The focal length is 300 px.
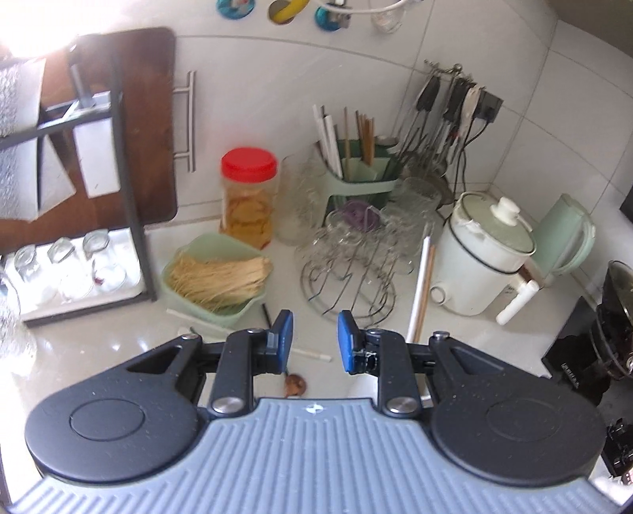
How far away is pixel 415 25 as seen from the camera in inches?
17.33

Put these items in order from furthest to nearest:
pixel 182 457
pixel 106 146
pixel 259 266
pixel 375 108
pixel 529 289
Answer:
pixel 375 108, pixel 529 289, pixel 259 266, pixel 106 146, pixel 182 457

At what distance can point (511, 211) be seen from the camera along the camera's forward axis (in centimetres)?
42.3

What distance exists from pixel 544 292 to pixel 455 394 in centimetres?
83.8

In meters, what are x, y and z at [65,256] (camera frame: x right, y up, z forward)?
(-0.372, -0.009, 0.322)

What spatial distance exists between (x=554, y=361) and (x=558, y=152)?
0.714 metres

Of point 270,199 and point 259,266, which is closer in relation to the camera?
point 259,266

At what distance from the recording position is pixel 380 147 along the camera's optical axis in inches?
22.92

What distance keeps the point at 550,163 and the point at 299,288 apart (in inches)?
37.92

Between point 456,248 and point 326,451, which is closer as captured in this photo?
point 326,451

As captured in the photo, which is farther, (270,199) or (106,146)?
(270,199)

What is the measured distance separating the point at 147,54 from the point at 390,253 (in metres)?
0.491

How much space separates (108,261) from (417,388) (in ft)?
1.534

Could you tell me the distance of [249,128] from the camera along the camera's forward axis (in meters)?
0.469

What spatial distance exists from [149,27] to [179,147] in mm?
197

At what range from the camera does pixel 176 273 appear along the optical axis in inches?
15.10

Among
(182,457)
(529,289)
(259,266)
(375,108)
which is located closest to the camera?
(182,457)

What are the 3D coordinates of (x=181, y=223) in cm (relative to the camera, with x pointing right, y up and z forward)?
(-26.3, 5.3, 53.7)

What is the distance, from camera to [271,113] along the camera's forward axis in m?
0.469

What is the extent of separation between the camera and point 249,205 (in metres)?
0.461

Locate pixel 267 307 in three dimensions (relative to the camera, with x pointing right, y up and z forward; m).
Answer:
(-0.075, -0.089, 0.447)

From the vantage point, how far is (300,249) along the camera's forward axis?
55.9 cm

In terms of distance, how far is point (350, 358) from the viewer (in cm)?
10.4
